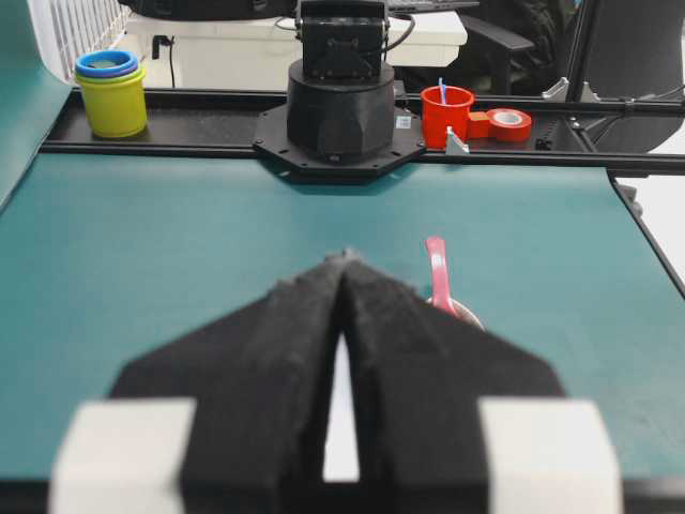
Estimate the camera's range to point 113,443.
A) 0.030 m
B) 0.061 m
B
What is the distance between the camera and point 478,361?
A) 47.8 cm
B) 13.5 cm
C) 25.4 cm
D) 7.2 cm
D
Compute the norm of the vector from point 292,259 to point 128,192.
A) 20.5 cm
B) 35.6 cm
A
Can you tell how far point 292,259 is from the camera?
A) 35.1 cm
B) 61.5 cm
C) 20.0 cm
B
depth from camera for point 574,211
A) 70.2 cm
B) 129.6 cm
A
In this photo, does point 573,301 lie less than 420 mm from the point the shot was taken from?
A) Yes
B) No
B
